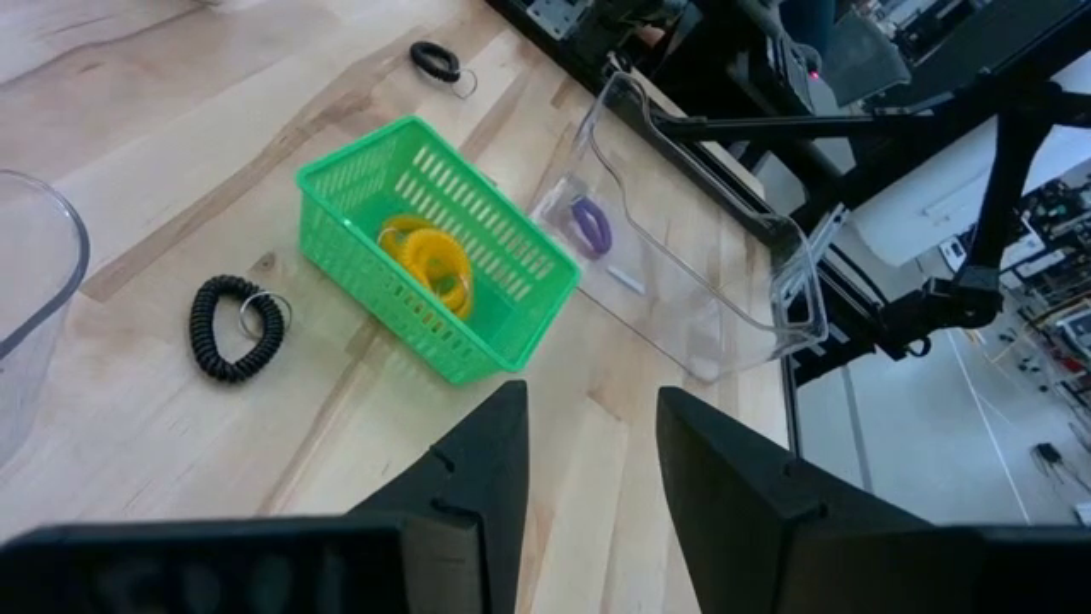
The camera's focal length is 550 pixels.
Prompt: If this photo were flipped top-to-bottom, would the black spring keychain seen at <232, 287> be to the right or left of the orange-yellow coiled keychain seen at <421, 248>?
Response: left

Prompt: If the orange-yellow coiled keychain seen at <421, 248> were exchanged with the black spring keychain seen at <232, 287>, would the orange-yellow coiled keychain seen at <421, 248> have to travel rightward in the camera's view?
Response: no

Prompt: If you could just squeeze the black spring keychain seen at <232, 287> through an opening, would the small green basket seen at <399, 173> make it through that same opening?
Response: no

